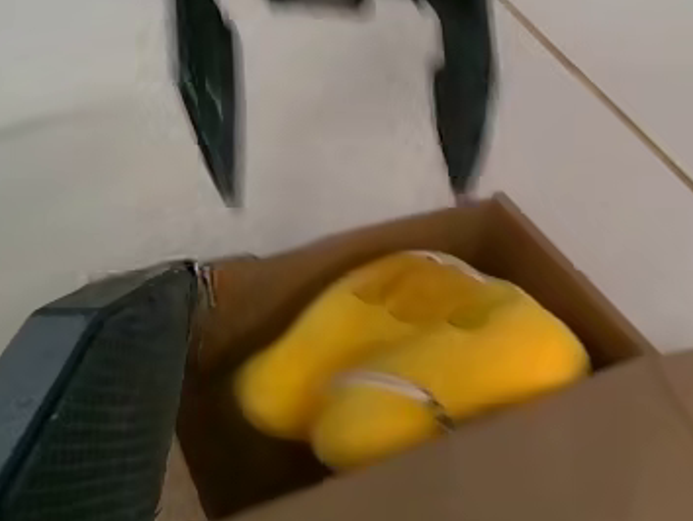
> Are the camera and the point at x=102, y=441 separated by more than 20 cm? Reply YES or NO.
NO
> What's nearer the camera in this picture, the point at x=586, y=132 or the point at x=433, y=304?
point at x=433, y=304
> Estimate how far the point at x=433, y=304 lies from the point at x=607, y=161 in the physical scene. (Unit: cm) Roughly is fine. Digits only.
22
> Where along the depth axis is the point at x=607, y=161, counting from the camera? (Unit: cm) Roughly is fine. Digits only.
41
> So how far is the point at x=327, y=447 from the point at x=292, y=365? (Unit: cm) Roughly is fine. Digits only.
3
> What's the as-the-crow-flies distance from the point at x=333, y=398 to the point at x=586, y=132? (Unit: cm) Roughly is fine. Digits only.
28
